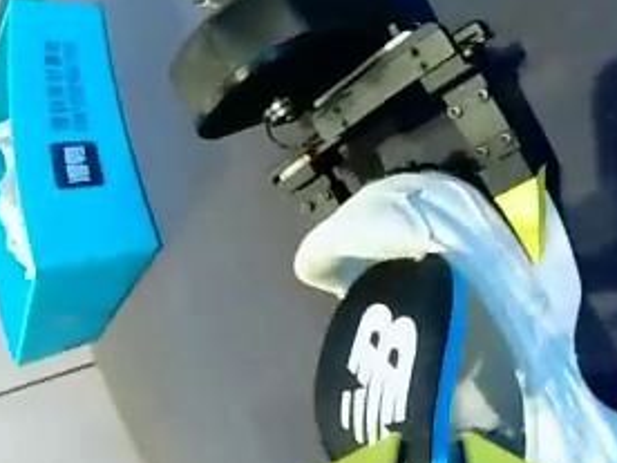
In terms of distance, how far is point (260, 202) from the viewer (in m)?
0.360

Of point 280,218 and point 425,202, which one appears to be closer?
point 425,202

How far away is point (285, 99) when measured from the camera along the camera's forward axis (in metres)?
0.176

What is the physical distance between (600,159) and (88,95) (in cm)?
50.9

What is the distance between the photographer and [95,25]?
538 millimetres

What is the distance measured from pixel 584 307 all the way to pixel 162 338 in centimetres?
42.6

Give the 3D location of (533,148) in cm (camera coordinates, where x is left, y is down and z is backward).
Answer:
(-11.3, -4.4, -22.0)

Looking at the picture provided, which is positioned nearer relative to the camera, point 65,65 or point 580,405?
point 580,405

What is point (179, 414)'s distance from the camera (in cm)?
50.4

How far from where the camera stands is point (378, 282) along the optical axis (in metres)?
0.167

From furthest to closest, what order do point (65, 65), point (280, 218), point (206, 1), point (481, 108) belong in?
point (65, 65)
point (280, 218)
point (206, 1)
point (481, 108)

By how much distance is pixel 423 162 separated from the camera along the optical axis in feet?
0.866

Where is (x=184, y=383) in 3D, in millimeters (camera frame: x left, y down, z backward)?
(140, 158, -481)

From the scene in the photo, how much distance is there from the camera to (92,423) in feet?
5.398

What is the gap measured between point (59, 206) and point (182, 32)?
0.650 feet

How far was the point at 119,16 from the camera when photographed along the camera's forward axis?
1.698 feet

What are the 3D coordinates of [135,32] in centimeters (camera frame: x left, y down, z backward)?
(21.1, -22.3, -48.7)

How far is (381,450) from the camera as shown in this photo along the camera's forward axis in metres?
0.104

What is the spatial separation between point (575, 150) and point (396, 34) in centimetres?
10.6

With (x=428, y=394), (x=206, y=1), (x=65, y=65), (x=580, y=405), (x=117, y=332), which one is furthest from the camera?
(x=117, y=332)

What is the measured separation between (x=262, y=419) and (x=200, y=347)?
96mm

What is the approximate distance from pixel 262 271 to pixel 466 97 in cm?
22.8

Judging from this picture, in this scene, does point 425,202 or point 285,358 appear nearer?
point 425,202
